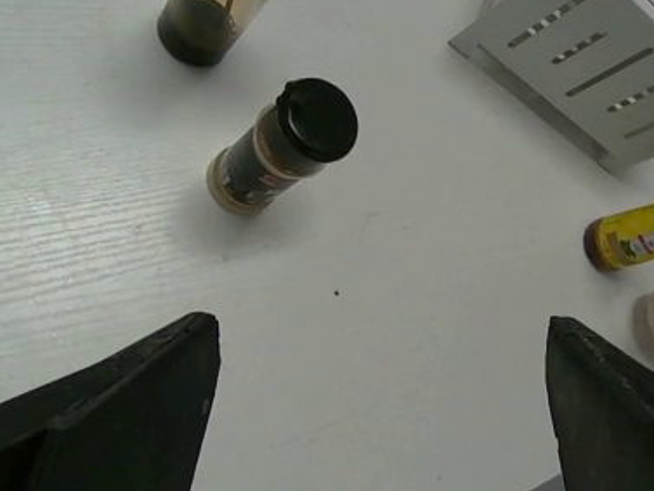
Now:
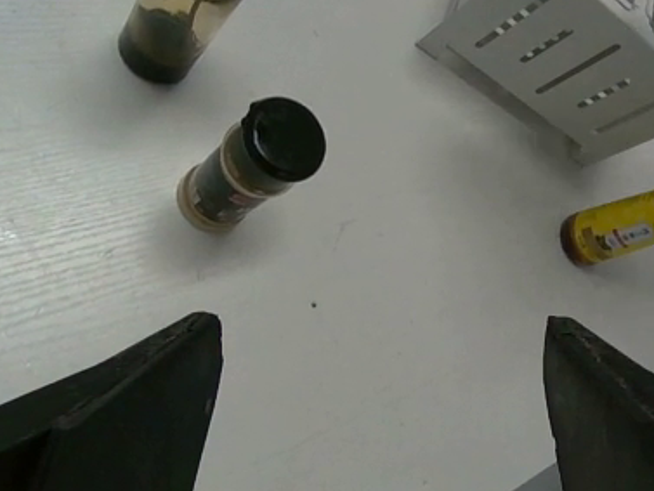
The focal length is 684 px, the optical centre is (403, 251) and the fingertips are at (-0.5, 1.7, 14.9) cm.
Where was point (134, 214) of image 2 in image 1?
[164, 192]
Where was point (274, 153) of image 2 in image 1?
[307, 132]
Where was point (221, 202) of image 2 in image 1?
[251, 182]
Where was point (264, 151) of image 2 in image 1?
[298, 130]
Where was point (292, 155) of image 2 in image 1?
[324, 135]
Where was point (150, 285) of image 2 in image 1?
[176, 262]
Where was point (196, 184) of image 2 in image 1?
[227, 164]
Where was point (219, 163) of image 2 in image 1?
[251, 143]
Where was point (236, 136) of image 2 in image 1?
[270, 115]
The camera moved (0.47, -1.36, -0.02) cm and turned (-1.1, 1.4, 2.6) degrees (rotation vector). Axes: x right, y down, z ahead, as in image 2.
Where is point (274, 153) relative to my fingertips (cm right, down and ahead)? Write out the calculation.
Same point in image 1: (307, 132)
Lens distortion: small
Corrected for the turn = (307, 132) rotated by (1.1, -1.4, -2.6) degrees = (284, 123)
Disparity in y = 123 − 153 = -30 px
Pixels from centre = 123 − 251 = -128 px
Depth = (focal length × move down − pixels from centre × move ahead) ÷ disparity = (684 × (-1.36) − (-128) × (-0.02)) ÷ (-30) = (-930.24 − 2.56) ÷ (-30) = -932.8 ÷ (-30) = 31.1 cm
Right of the camera = (x − centre x) × depth ÷ focal length = (274 − 403) × 31.1 ÷ 684 = -5.9 cm
Down from the camera = (y − centre y) × depth ÷ focal length = (153 − 251) × 31.1 ÷ 684 = -4.5 cm
From the fingertips = (right, down, depth) − fingertips = (-5.9, -4.5, 31.1) − (-0.5, 1.7, 14.9) = (-5.4, -6.2, 16.2) cm
Between the fingers? no
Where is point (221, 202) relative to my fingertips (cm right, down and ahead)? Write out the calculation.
Same point in image 1: (251, 182)
Lens distortion: small
Corrected for the turn = (251, 182) rotated by (1.1, -1.4, -2.6) degrees = (230, 176)
Disparity in y = 176 − 202 = -26 px
Pixels from centre = 176 − 251 = -75 px
Depth = (focal length × move down − pixels from centre × move ahead) ÷ disparity = (684 × (-1.36) − (-75) × (-0.02)) ÷ (-26) = (-930.24 − 1.5) ÷ (-26) = -931.74 ÷ (-26) = 35.8 cm
Right of the camera = (x − centre x) × depth ÷ focal length = (221 − 403) × 35.8 ÷ 684 = -9.5 cm
Down from the camera = (y − centre y) × depth ÷ focal length = (202 − 251) × 35.8 ÷ 684 = -2.6 cm
From the fingertips = (right, down, depth) − fingertips = (-9.5, -2.6, 35.8) − (-0.5, 1.7, 14.9) = (-9.0, -4.3, 20.9) cm
Between the fingers? no
